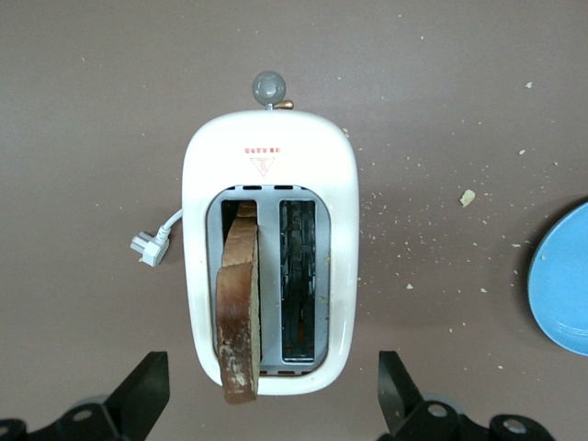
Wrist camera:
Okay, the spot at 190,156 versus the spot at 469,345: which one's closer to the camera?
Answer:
That would be the spot at 190,156.
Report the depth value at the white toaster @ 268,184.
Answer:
Around 24.7 centimetres.
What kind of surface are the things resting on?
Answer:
They are on a plain, smooth, grey-brown surface.
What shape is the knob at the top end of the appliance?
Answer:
Round, like a ball
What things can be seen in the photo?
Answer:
There is a white toaster, a piece of bread, a power plug, a blue dish, scattered crumbs and two black gripper fingers.
